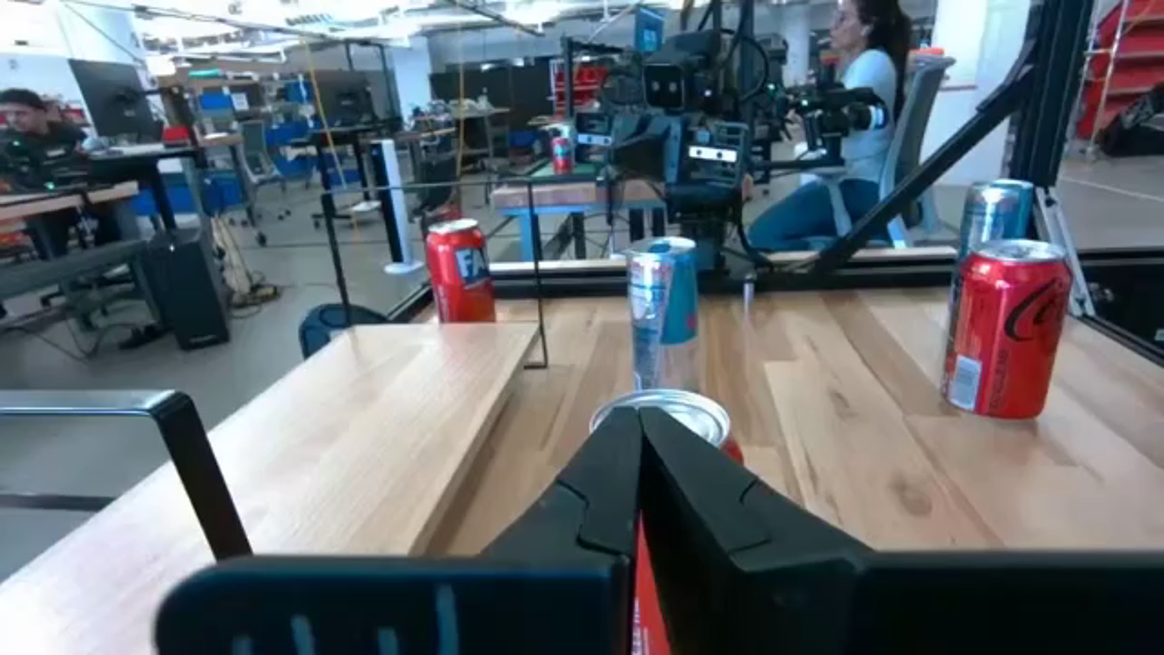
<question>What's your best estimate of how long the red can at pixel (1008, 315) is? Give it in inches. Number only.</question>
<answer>4.8</answer>
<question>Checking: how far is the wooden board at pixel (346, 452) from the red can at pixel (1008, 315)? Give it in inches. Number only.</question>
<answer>17.4</answer>
